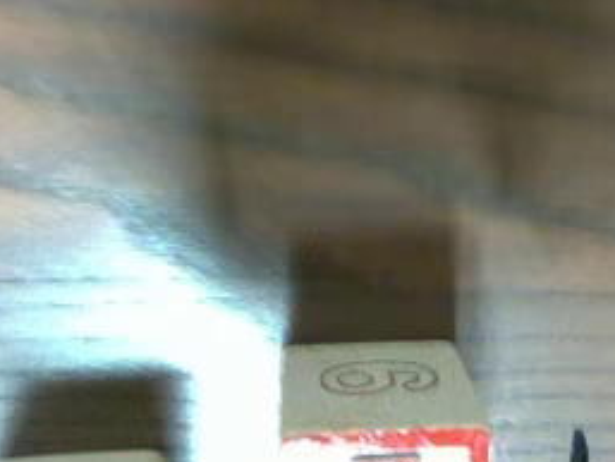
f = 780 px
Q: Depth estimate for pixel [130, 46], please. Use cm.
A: 12.0 cm.
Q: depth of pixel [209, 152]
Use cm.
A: 12.3 cm.
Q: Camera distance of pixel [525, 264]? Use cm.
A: 12.7 cm.
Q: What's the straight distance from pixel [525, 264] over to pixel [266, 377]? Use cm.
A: 4.8 cm.
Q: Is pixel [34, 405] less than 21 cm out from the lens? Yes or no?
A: Yes.
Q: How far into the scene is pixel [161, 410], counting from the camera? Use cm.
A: 13.4 cm.
